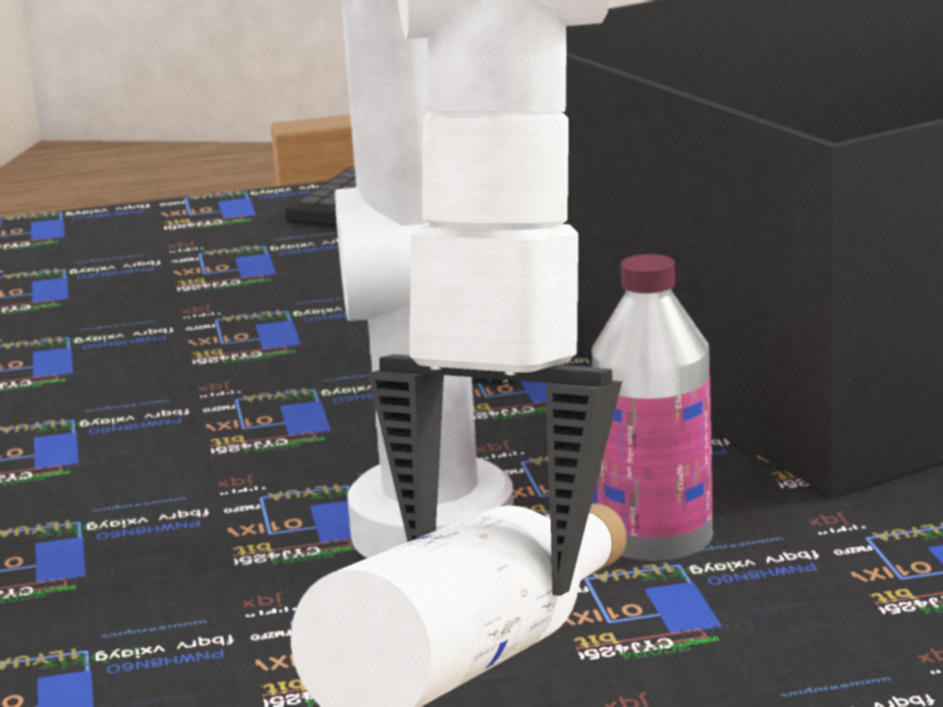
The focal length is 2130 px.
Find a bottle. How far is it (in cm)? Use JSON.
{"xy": [439, 608], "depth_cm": 80.1}
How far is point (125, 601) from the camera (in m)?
1.228
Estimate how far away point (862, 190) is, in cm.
123.6
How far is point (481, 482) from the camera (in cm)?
126.7
